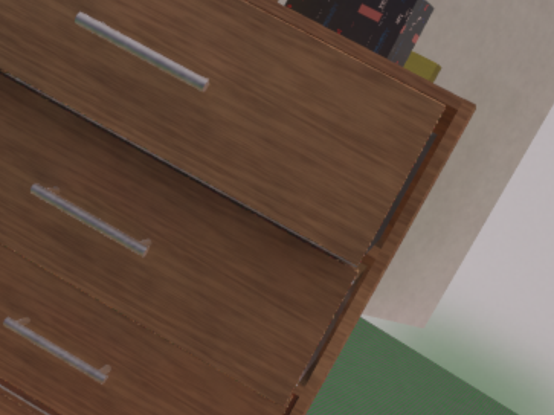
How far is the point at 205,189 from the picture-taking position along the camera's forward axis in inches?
34.87

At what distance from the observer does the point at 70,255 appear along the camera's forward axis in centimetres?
91.9

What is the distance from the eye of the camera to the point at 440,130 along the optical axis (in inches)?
43.93

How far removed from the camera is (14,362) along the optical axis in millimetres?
1029

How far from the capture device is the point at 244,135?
31.95 inches

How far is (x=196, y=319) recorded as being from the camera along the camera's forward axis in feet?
2.95
